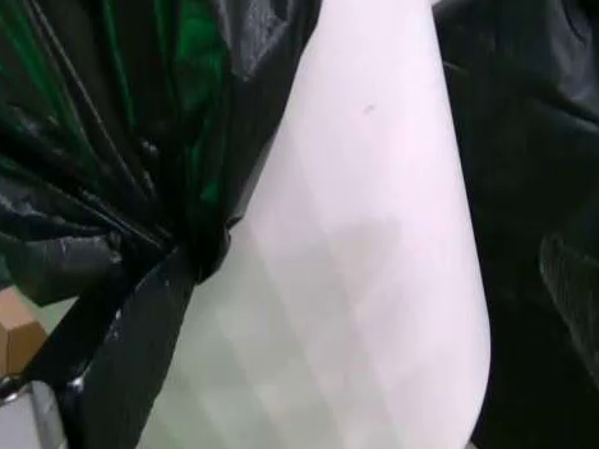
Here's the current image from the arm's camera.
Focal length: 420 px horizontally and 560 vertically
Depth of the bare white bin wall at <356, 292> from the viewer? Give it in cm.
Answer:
Around 14.7 cm
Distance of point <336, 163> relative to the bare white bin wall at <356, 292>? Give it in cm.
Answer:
Around 3.7 cm
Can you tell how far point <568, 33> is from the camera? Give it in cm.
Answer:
Around 30.2 cm
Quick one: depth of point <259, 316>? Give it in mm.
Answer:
Around 141 mm
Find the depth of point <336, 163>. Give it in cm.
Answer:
Around 13.3 cm
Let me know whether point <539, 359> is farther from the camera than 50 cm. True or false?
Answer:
False
